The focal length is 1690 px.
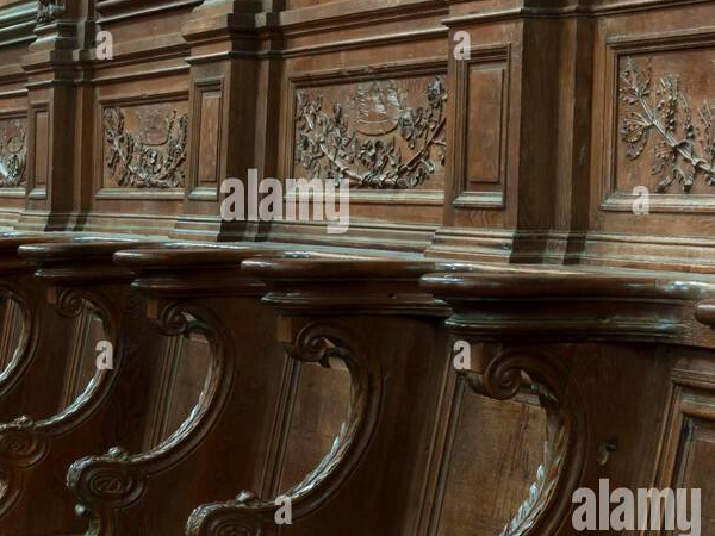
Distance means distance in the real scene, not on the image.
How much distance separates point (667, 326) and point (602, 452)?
0.73 ft

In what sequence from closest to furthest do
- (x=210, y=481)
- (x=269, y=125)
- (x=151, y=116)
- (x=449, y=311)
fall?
(x=449, y=311) < (x=210, y=481) < (x=269, y=125) < (x=151, y=116)

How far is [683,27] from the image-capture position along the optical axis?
3063 millimetres

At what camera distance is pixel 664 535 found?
258 centimetres

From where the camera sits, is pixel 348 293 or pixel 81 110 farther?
pixel 81 110

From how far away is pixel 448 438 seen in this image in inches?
126

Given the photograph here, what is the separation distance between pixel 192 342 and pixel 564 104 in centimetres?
139

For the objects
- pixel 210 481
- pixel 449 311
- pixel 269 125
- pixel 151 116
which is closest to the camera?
pixel 449 311

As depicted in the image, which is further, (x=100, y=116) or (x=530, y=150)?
(x=100, y=116)

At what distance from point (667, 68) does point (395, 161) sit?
1024 millimetres

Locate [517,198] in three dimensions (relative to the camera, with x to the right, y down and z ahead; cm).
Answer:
(32, -14, 335)

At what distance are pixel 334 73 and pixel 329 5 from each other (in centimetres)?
17

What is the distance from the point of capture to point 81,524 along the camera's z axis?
433 cm

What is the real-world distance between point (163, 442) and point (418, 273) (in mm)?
898

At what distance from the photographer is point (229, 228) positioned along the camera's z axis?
4.63m

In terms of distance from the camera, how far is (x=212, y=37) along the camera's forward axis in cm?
472

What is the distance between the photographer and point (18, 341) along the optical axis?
5261mm

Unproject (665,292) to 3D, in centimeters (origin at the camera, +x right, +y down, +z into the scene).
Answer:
(48, 4, 267)

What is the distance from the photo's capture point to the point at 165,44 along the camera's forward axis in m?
5.27

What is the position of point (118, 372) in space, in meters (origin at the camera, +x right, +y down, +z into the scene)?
(-0.62, 0.27, 4.34)

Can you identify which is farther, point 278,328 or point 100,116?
point 100,116

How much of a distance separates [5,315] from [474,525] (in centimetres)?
274

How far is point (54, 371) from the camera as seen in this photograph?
493 centimetres
